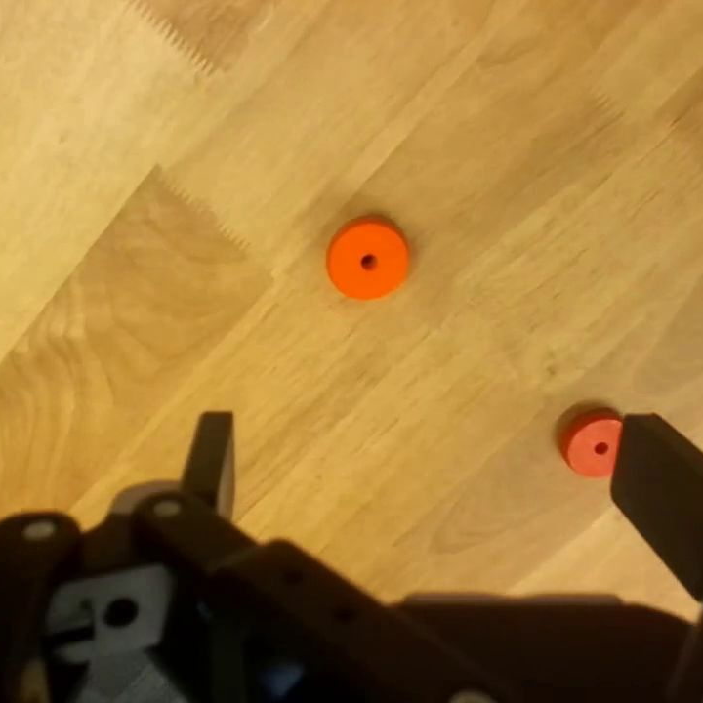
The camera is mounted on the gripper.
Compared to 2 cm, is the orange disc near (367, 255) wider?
Yes.

